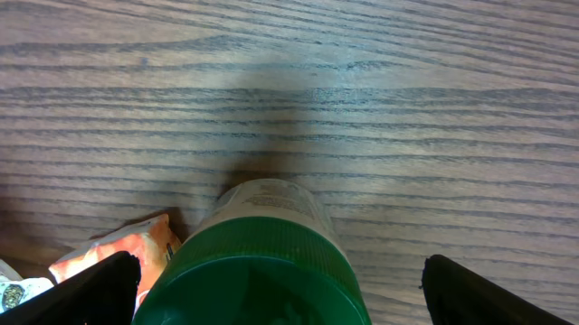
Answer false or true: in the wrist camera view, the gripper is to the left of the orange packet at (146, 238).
False
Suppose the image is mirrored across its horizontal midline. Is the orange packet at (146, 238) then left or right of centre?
Left
